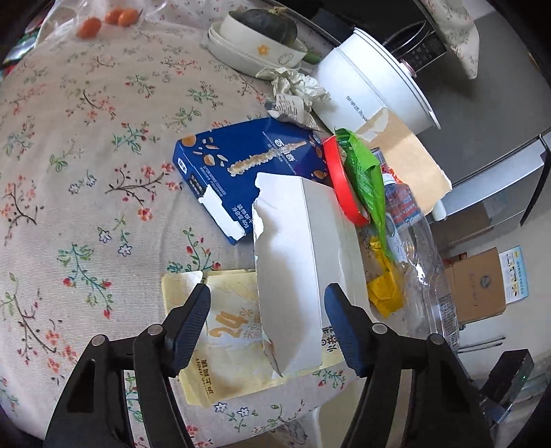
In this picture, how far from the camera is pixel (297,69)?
11.1 inches

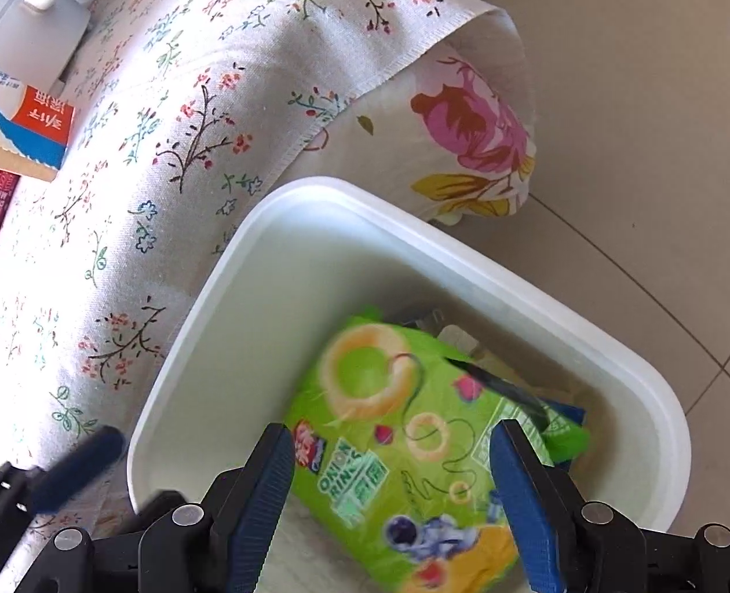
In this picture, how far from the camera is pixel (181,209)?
6.5 inches

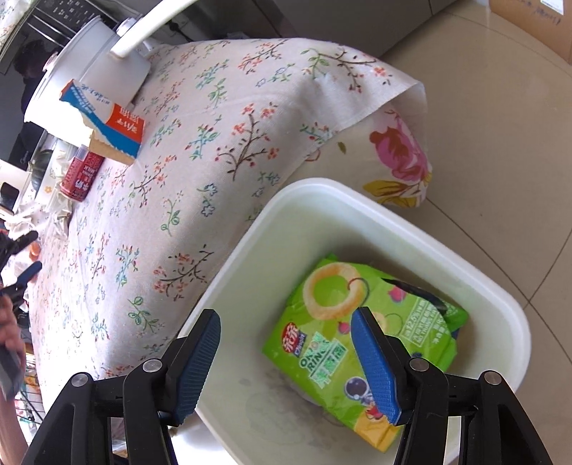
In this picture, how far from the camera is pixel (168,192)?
7.8 inches

